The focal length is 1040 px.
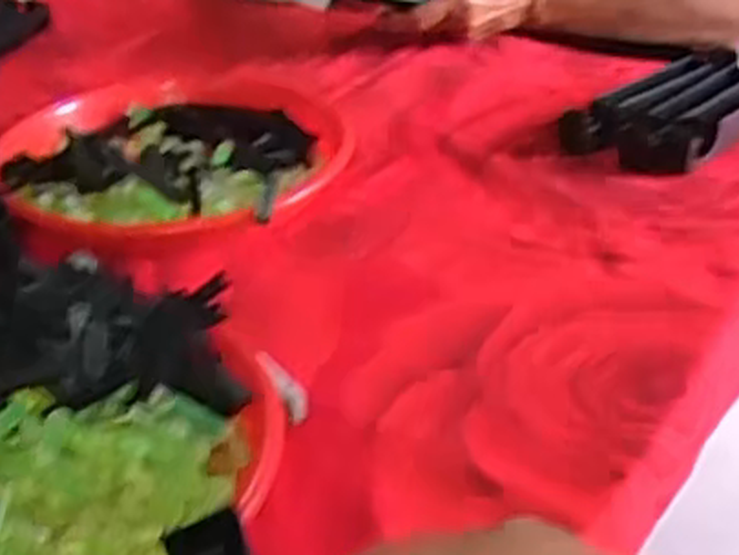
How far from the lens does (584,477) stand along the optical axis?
47.6cm

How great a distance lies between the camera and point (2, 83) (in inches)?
36.63

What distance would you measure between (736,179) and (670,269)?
14.7cm

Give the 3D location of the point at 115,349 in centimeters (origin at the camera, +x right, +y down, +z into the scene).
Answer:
(-11.5, 3.3, 46.4)

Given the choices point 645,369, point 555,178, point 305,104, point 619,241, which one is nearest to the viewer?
point 645,369

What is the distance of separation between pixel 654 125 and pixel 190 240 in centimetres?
35.1

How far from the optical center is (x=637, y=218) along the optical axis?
0.688 meters

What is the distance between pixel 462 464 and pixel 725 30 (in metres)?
0.699

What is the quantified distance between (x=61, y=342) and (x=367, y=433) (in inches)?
5.92

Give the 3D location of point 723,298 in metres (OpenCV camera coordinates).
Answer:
(0.197, 0.012, 0.588)

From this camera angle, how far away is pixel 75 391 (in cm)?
45.5

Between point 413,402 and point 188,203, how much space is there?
0.695 feet

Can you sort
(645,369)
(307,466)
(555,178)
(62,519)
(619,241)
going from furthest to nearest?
1. (555,178)
2. (619,241)
3. (645,369)
4. (307,466)
5. (62,519)

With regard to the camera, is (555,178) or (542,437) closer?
(542,437)

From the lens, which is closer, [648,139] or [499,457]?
[499,457]

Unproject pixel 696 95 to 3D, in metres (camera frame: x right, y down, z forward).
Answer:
(0.247, -0.137, 0.797)

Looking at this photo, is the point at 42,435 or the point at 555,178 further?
the point at 555,178

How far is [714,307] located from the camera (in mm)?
583

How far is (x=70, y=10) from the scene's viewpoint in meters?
1.077

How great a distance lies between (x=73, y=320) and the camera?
18.59 inches

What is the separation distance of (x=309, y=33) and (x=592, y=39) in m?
0.265

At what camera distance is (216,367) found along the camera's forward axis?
48.5cm

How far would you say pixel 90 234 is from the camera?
629 millimetres
